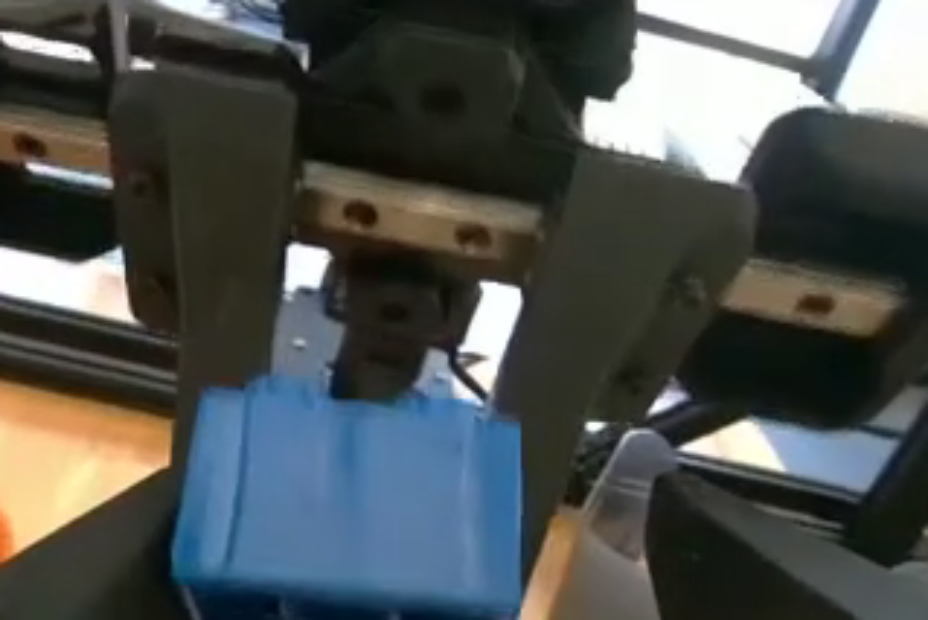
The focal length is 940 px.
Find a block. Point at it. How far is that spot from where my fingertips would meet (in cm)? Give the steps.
Where the fingertips would meet: pixel (430, 513), depth ≈ 11.0 cm
Block: pixel (350, 502), depth ≈ 8.3 cm
Forward = object depth - fingertip depth = 8.3 - 11.0 = -2.7 cm
Right of the fingertips ≈ -0.9 cm
Down from the fingertips ≈ -0.6 cm
Straight-line distance = √(forward² + right² + down²) = √((-2.7)² + (-0.9)² + (-0.6)²) = 2.9 cm
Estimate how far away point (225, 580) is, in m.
0.08
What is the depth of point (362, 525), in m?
0.08
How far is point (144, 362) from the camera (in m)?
0.61
